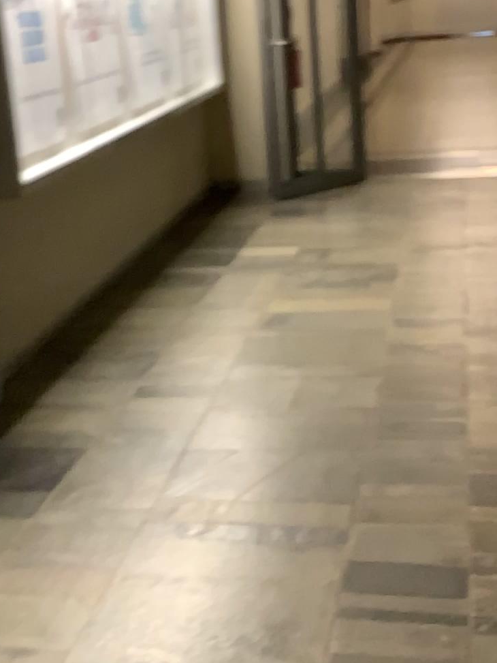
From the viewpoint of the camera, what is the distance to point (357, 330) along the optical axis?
185 inches

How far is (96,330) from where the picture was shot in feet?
16.3

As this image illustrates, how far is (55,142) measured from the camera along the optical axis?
15.9ft

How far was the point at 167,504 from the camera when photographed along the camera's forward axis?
3.27 metres

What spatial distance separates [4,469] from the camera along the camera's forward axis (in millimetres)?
3595

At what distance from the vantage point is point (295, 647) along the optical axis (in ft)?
8.41

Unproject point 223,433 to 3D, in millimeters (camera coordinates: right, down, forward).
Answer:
(-84, 339, 3753)

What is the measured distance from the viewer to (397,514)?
3.13 m

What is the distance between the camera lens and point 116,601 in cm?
278

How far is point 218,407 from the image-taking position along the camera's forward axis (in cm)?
398

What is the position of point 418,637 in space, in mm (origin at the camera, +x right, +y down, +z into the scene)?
(379, 681, 2570)
